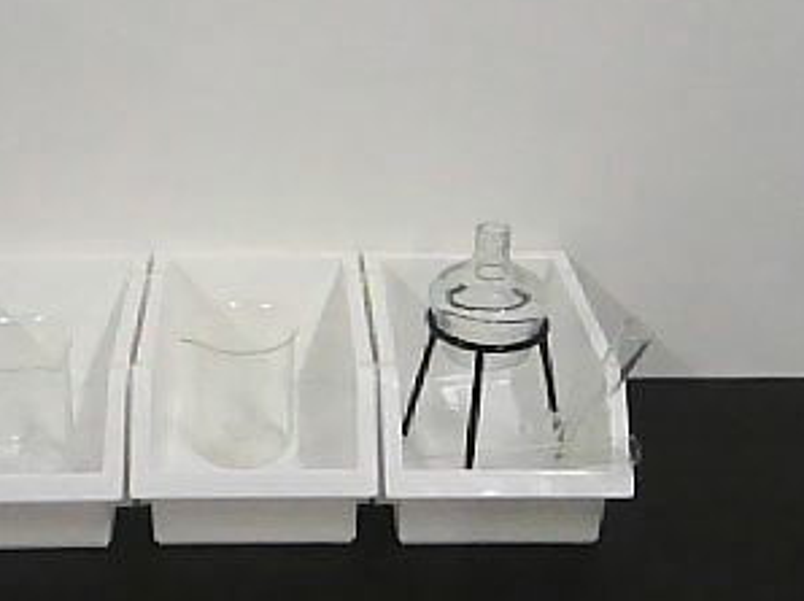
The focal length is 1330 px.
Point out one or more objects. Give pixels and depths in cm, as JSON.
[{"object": "clear glass funnel", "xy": [594, 349], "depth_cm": 88.8}, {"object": "black wire tripod stand", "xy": [476, 349], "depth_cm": 86.0}, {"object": "glass flask on tripod", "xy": [486, 313], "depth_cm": 88.5}]
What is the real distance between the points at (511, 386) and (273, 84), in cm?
29.7
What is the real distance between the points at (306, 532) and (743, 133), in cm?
43.8
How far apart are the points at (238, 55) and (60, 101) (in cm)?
13.2
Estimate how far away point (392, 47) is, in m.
0.941
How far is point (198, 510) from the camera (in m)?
0.840
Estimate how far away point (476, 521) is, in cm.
84.7
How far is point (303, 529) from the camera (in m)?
0.851
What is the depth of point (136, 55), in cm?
94.0
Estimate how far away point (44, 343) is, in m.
1.004
